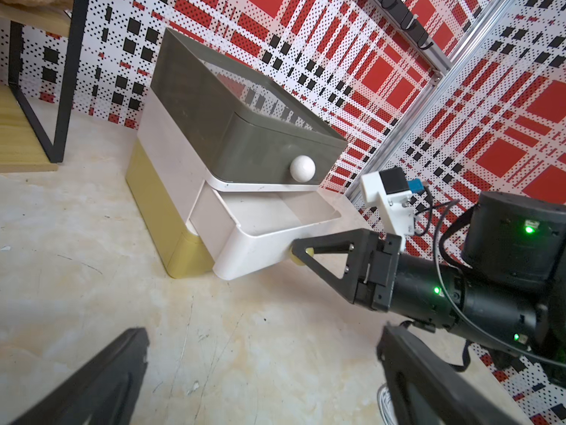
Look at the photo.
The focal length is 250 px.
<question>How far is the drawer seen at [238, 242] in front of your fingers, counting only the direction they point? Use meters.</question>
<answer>0.123 meters ahead.</answer>
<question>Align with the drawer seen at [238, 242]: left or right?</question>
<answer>Left, as far as I can tell.</answer>
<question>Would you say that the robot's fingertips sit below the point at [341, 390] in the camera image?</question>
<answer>No.</answer>
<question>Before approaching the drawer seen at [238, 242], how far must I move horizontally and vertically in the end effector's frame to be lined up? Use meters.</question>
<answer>It's 0.022 meters to the left and 0.049 meters down in the gripper's frame.</answer>
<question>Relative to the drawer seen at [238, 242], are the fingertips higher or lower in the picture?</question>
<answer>The fingertips are lower in the picture.</answer>
